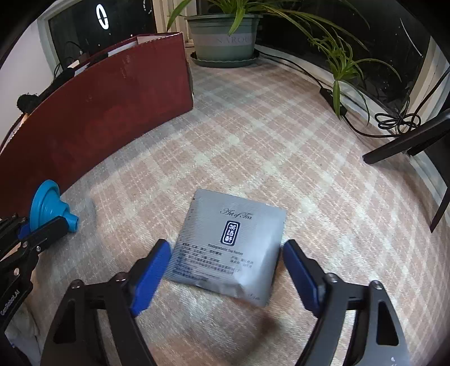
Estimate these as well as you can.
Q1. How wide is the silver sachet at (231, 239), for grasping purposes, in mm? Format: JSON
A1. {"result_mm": 73}

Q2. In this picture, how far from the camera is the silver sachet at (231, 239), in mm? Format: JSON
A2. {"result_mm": 117}

